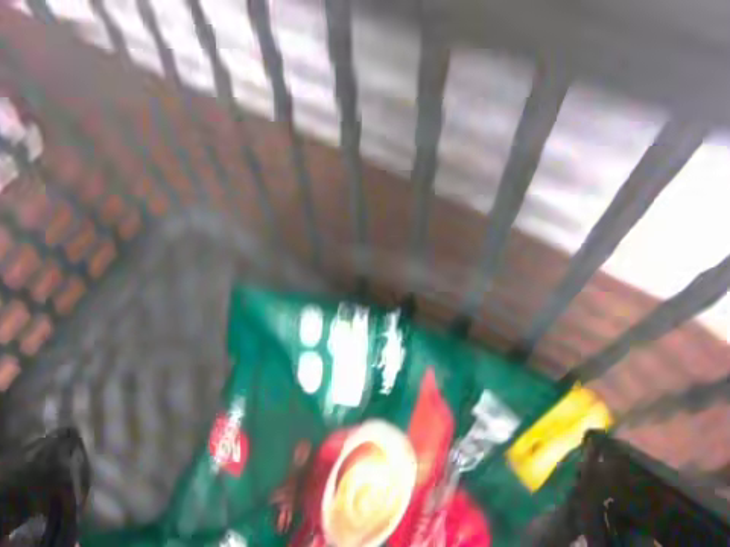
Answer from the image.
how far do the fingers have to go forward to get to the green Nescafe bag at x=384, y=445 It's 0.121 metres.
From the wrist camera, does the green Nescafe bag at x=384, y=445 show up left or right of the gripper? It's right for the green Nescafe bag at x=384, y=445.
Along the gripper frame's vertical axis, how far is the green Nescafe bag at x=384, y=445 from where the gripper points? It's 0.115 metres down.
